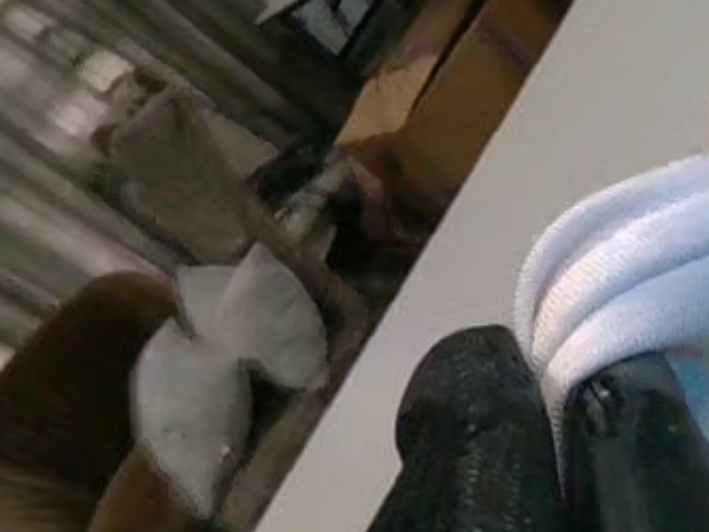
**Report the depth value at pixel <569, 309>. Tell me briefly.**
Roughly 80 millimetres from the viewpoint.

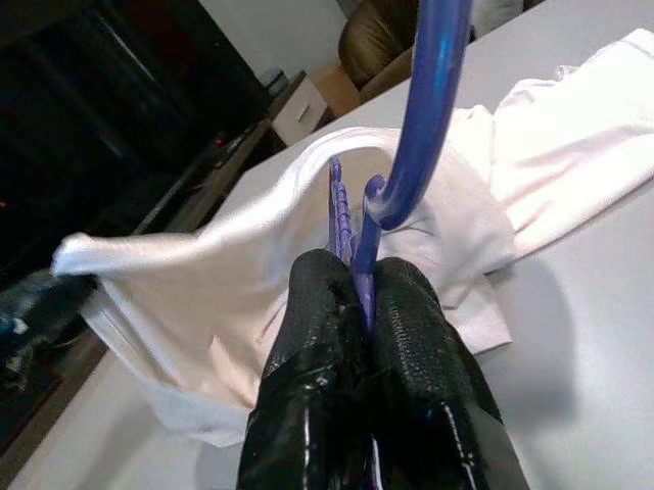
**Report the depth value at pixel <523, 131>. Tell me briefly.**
Roughly 341 millimetres from the viewpoint.

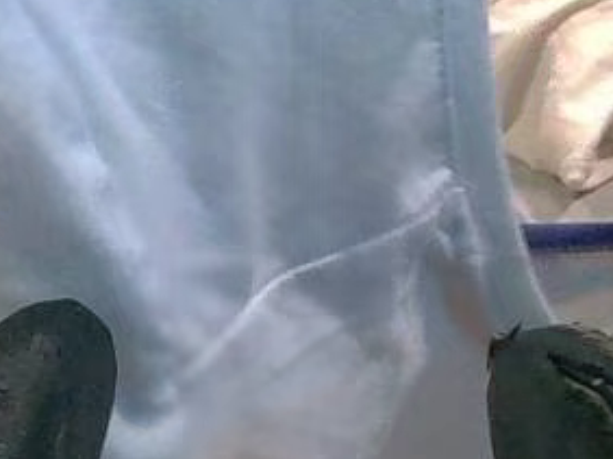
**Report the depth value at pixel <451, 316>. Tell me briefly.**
Roughly 165 millimetres from the viewpoint.

